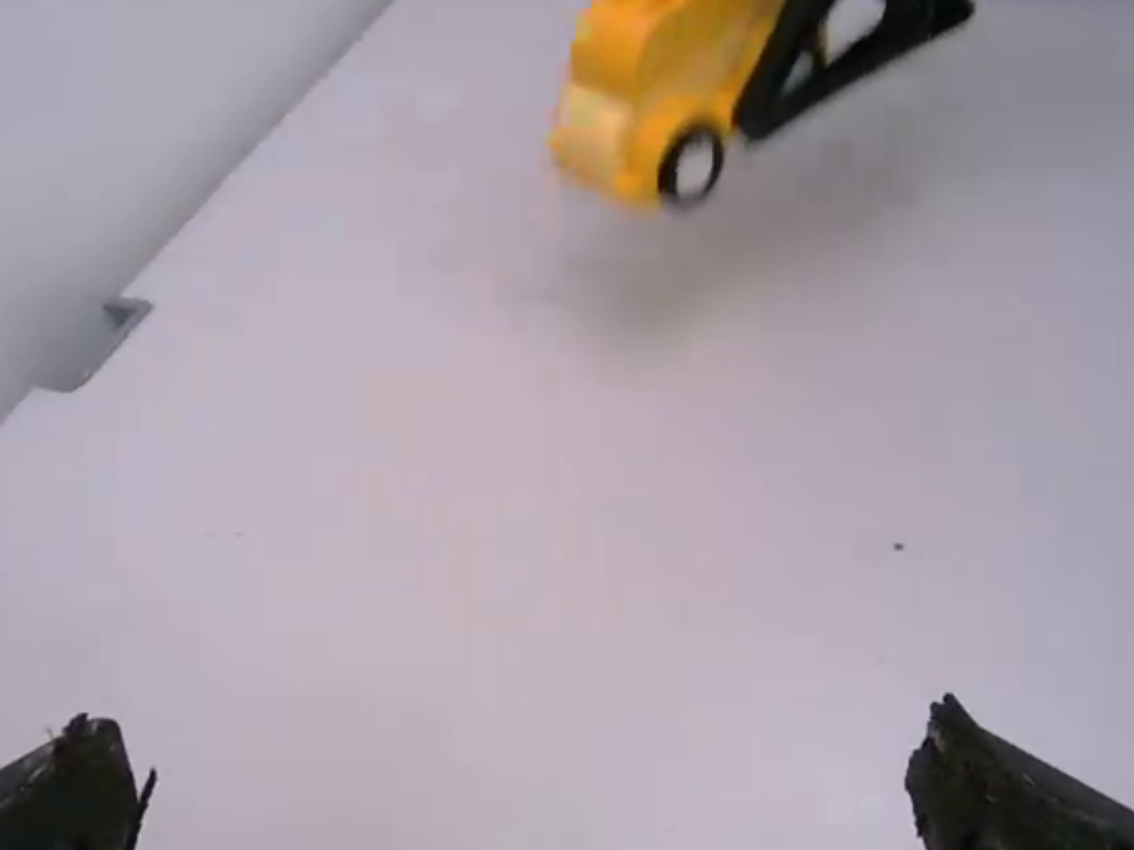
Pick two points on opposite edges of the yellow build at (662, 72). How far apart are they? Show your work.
Real size ≈ 5.6 cm
Endpoints: (576, 39), (737, 101)
Size in the image = sqrt((737 - 576)^2 + (101 - 39)^2) = 173 px
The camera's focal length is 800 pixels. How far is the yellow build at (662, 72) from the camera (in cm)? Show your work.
Depth = focal length * real size / size in the image = 800 * 5.6 / 173 = 25.9 cm
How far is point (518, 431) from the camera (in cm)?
31.0
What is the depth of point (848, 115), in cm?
38.0
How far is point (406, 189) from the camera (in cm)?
43.2
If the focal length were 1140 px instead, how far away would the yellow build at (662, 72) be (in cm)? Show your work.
Depth = focal length * real size / size in the image = 1140 * 5.6 / 173 = 36.9 cm
